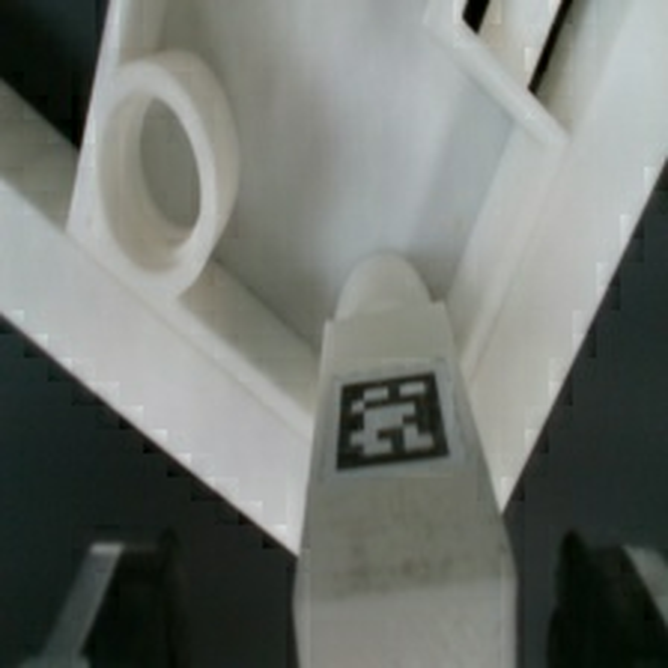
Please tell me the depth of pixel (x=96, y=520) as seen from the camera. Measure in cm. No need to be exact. The depth is 17 centimeters.
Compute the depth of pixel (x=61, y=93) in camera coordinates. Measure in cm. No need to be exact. I'd say 14 centimeters.
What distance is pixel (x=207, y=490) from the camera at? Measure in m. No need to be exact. Maybe 0.17 meters.
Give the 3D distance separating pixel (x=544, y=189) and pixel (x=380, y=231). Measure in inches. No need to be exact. About 2 inches apart.
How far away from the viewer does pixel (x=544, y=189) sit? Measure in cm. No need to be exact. It's roughly 11 centimeters from the lens.
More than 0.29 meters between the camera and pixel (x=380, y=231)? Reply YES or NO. NO
